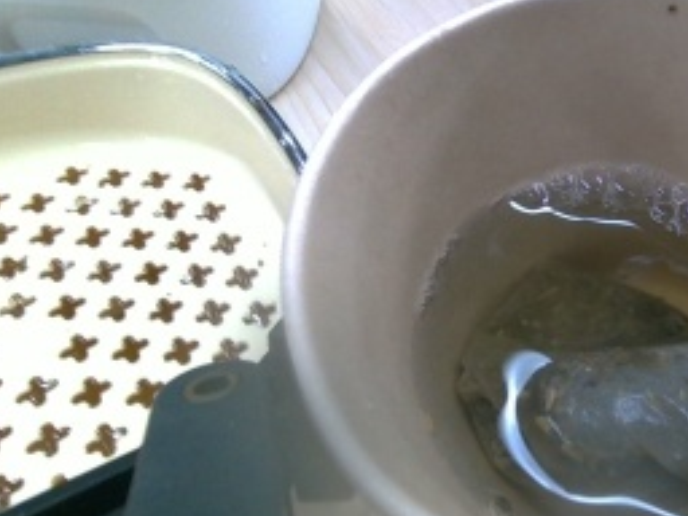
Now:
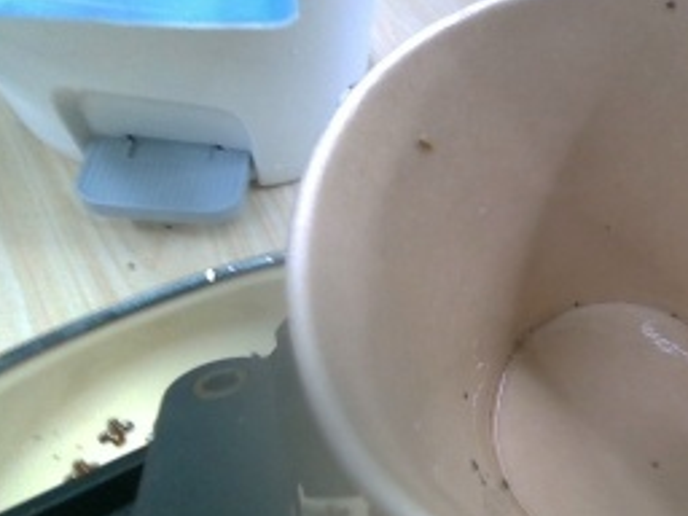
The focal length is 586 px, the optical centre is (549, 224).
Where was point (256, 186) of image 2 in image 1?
hidden
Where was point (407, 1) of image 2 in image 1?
out of view
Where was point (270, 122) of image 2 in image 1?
[181, 30]
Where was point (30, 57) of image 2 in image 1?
out of view
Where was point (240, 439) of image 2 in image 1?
on the gripper
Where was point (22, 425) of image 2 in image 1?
out of view
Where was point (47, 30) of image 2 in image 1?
out of view
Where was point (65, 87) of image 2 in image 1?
out of view
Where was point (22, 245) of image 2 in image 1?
out of view
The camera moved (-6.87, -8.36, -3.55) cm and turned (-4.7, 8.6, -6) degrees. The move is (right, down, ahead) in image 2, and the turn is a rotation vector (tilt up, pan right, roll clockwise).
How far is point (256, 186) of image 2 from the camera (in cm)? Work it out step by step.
Same point in image 1: hidden, so can't triangulate
Depth ≈ 31.4 cm
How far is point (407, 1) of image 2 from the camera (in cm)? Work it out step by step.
Same point in image 1: out of view, so can't triangulate
Depth ≈ 42.6 cm
